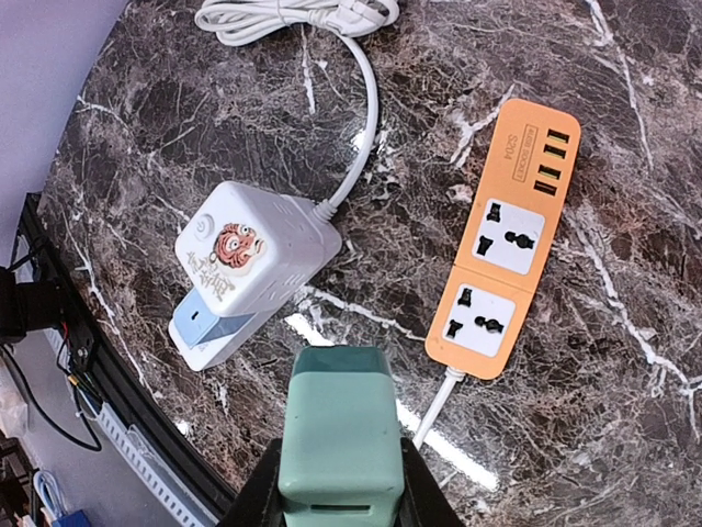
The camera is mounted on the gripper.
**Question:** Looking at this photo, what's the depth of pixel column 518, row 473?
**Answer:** 8.5 inches

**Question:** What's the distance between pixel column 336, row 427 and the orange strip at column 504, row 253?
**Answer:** 6.0 inches

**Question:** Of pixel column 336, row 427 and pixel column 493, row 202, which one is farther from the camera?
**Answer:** pixel column 493, row 202

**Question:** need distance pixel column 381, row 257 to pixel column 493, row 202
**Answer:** 3.4 inches

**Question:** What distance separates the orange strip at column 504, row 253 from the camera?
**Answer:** 7.6 inches

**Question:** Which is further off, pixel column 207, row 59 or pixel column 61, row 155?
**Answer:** pixel column 61, row 155

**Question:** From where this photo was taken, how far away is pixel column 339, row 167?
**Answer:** 10.2 inches

